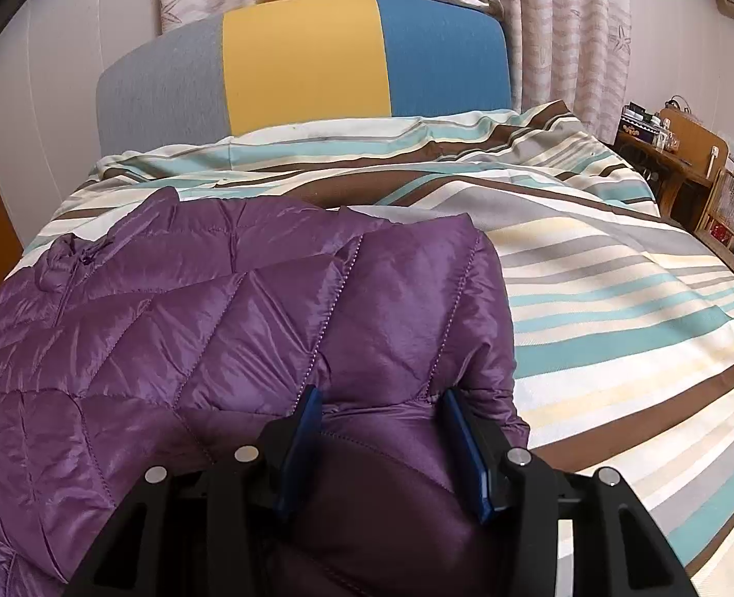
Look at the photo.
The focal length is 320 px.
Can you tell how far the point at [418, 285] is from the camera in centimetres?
12 centimeters
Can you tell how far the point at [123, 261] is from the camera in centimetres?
16 centimeters
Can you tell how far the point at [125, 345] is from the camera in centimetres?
11 centimeters
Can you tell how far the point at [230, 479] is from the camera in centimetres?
6 centimeters
